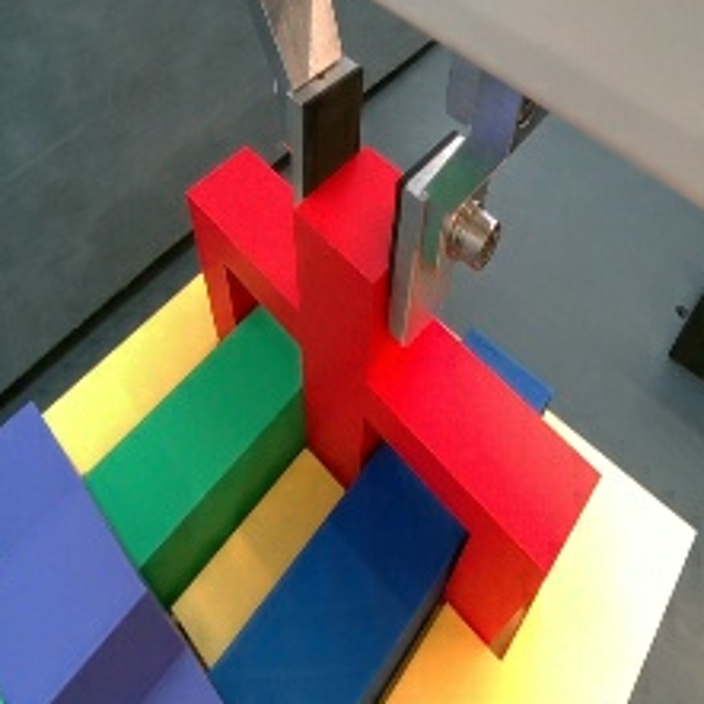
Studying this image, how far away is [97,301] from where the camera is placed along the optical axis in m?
0.313

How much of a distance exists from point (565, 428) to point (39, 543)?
19.2cm

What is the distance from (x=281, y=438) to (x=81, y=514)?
0.087m

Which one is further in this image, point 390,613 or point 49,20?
point 49,20

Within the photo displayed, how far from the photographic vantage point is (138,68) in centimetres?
32.7

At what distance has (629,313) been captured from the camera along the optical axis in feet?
1.035

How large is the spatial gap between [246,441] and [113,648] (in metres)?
0.079

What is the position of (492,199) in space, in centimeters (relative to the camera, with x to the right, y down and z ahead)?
(10.3, -8.4, 37.1)

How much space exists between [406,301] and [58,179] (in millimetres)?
272

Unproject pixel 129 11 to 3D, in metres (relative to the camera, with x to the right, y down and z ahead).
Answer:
(-0.147, -0.169, 0.325)

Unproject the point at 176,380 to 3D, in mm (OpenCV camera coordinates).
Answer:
(-81, 10, 229)

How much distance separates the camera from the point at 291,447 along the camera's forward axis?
0.672 feet

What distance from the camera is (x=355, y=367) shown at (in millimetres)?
149

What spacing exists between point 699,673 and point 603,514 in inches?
3.17

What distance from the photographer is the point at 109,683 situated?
0.365 ft

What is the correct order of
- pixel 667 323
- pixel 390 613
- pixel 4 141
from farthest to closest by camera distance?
pixel 667 323 → pixel 4 141 → pixel 390 613

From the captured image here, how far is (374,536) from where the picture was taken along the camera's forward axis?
163 millimetres

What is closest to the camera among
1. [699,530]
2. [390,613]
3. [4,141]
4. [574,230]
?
[390,613]

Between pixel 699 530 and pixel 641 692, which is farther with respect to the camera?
pixel 699 530

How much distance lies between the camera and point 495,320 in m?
0.315

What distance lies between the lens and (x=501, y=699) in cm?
16.5

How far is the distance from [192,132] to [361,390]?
258 millimetres

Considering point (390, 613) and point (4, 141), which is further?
point (4, 141)
